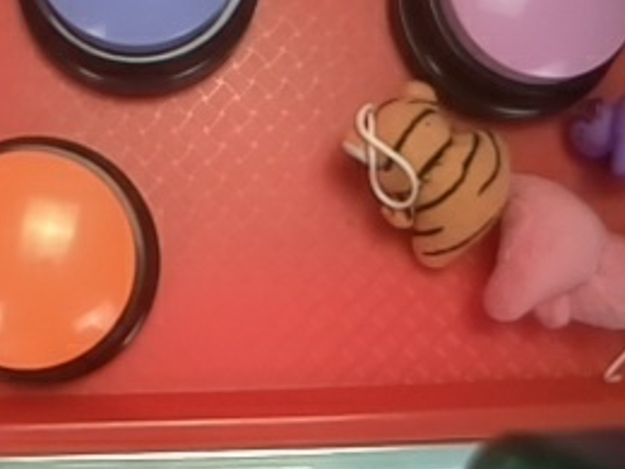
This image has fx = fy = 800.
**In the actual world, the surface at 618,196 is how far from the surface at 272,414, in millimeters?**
154 mm

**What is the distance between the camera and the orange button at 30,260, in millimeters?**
239 mm

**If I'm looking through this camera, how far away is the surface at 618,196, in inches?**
12.5 in

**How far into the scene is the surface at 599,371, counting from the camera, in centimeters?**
30.8 cm

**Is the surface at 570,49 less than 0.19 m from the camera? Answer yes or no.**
No

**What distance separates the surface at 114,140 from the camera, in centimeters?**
28.1 cm

